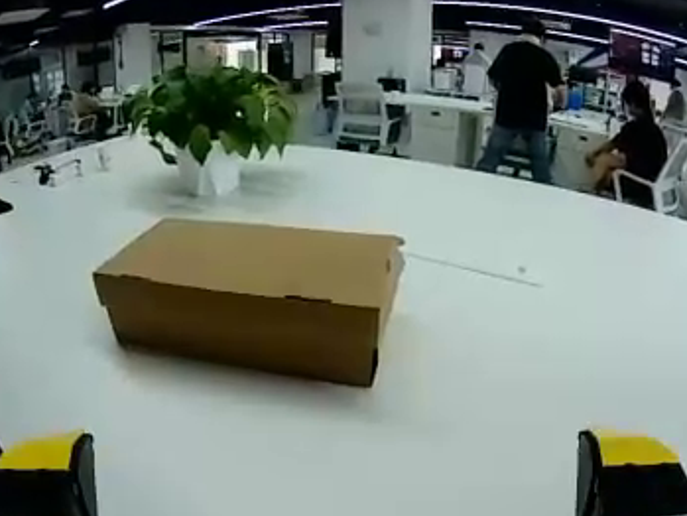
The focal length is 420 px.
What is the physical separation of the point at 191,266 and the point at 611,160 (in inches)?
109.14

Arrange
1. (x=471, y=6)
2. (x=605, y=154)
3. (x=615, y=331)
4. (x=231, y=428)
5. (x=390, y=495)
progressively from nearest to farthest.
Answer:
(x=390, y=495) < (x=231, y=428) < (x=615, y=331) < (x=605, y=154) < (x=471, y=6)

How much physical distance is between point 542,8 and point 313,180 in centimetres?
605.6

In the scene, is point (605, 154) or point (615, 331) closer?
point (615, 331)

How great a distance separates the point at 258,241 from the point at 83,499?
0.383 meters

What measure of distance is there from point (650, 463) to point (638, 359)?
0.424m

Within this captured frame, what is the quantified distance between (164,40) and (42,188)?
5.697 m

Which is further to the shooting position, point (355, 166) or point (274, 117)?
point (355, 166)

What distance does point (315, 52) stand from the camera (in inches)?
222.97

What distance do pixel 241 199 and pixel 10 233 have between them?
55.3 cm

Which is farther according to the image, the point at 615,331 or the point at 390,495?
the point at 615,331

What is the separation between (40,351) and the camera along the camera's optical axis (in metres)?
0.385

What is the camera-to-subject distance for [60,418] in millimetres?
304

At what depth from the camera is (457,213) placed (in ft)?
2.643

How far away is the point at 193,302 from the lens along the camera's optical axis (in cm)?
36.7

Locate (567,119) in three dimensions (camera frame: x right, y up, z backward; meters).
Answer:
(1.798, 1.105, -2.842)

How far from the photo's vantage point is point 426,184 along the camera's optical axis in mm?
988

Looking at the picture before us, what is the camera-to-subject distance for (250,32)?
18.251 feet

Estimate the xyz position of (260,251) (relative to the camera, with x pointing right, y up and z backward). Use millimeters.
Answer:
(-86, 7, -427)

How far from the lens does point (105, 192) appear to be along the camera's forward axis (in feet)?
3.110

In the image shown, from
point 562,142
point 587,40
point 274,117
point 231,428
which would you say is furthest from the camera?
point 587,40

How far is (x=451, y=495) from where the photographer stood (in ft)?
0.873

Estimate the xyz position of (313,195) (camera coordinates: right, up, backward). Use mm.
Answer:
(-63, 133, -884)
